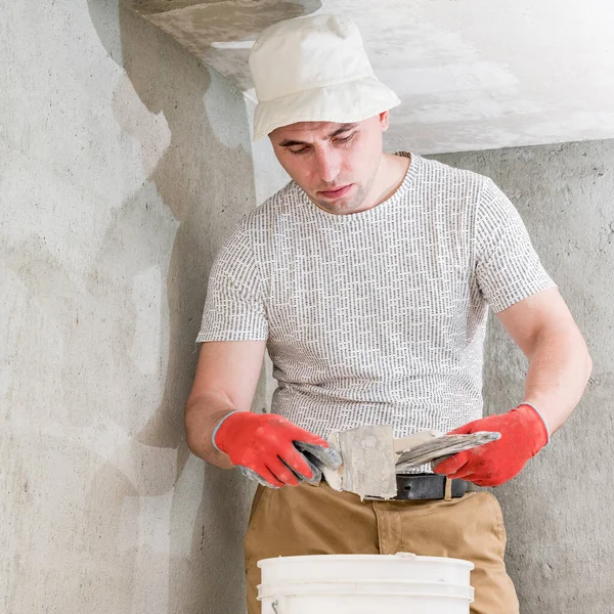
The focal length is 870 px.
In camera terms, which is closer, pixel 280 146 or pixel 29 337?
pixel 29 337

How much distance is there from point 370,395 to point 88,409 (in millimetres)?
609

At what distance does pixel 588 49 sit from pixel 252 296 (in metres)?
0.99

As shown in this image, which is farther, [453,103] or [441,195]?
[453,103]

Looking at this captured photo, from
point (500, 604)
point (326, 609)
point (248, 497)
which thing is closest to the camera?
point (326, 609)

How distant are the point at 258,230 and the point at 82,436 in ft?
2.14

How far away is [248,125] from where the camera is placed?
7.93ft

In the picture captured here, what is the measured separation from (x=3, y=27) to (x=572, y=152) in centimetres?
193

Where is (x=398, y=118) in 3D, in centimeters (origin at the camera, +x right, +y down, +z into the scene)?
(27, -57, 261)

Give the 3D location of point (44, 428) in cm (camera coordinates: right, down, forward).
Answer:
(-46, 21, 152)

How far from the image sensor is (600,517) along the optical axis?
8.87 feet

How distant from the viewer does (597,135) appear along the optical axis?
276 cm

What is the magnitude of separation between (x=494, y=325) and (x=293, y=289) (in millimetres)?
1157

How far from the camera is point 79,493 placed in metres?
1.61

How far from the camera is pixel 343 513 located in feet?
6.20

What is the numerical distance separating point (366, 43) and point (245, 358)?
2.59ft

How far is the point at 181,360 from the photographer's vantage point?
2035 millimetres

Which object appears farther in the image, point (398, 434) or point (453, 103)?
point (453, 103)

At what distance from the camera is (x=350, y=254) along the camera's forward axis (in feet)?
6.39

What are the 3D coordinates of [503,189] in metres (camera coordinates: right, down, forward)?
(0.66, -0.39, 2.91)

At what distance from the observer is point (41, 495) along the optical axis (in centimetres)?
151

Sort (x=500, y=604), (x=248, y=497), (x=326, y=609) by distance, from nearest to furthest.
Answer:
(x=326, y=609), (x=500, y=604), (x=248, y=497)

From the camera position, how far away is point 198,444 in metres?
1.88
